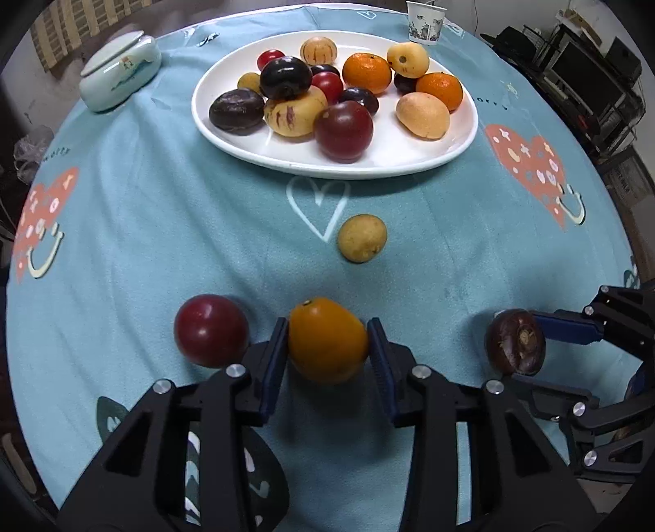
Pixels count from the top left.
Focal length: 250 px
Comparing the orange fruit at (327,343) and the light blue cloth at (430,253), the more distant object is the light blue cloth.
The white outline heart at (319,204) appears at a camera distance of 160 mm.
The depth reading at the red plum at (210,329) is 100 mm.
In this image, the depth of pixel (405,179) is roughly 168 mm.
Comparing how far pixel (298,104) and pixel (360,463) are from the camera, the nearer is pixel (360,463).
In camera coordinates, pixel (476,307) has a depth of 143 mm.
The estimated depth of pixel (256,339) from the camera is 127 mm.
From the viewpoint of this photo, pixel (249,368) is 81 mm away.
